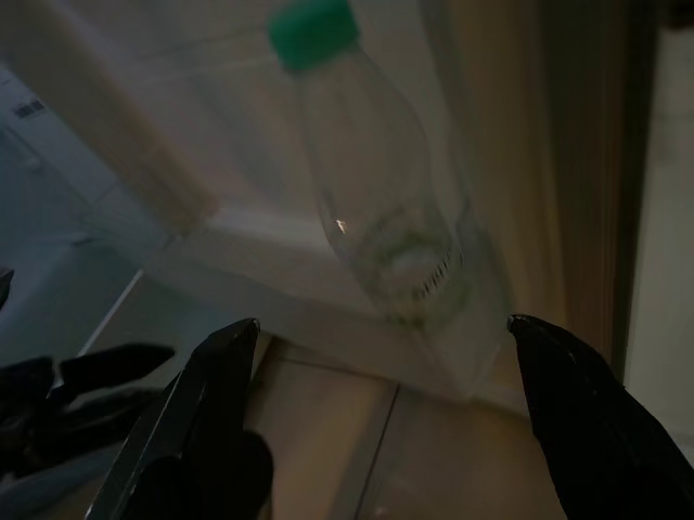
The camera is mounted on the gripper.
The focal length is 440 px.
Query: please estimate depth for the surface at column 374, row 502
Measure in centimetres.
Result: Around 63.9 cm.
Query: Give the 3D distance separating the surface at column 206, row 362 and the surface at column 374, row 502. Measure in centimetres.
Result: Around 65.5 cm.
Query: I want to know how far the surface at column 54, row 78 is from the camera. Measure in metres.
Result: Around 0.411 m.
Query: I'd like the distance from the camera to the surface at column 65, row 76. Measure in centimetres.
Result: Around 41.3 cm.
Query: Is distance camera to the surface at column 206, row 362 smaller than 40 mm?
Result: No.
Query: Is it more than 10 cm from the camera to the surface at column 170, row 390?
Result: No.
